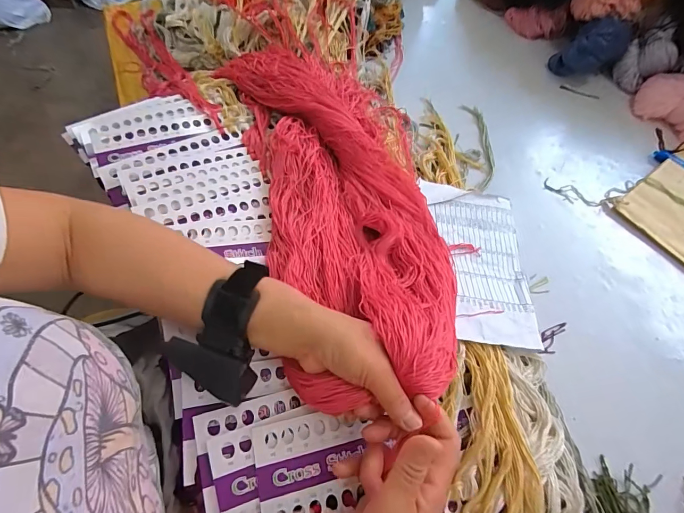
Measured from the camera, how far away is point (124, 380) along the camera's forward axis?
0.218m

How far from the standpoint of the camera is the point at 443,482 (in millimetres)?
246

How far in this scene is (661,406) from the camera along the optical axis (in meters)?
0.397

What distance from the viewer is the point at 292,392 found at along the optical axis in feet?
1.050

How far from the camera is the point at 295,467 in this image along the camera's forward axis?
0.293 metres

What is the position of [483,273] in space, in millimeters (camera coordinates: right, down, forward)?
(167, 20, 431)

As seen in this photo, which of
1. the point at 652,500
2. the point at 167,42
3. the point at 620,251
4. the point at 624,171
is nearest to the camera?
the point at 652,500

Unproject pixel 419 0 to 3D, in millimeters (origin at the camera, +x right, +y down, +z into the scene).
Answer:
(165, -542, 771)

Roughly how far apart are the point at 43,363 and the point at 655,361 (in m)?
0.562

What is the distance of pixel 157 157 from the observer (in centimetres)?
43.0

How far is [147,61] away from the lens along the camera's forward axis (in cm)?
62.0

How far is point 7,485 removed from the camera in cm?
14.7

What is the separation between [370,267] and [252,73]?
0.352 metres

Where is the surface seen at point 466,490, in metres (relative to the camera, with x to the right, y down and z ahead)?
(0.106, 0.199, 0.310)

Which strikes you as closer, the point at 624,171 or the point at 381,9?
the point at 624,171

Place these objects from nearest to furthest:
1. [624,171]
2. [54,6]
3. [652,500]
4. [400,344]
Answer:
[400,344] → [652,500] → [624,171] → [54,6]

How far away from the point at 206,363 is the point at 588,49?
71.5 cm

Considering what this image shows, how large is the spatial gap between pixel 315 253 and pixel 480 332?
18.9cm

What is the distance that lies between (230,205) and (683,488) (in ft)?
1.796

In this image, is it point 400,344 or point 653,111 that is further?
point 653,111

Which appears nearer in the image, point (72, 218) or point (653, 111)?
point (72, 218)

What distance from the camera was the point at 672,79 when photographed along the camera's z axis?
57.2 cm

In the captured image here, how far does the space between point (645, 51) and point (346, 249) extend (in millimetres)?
625
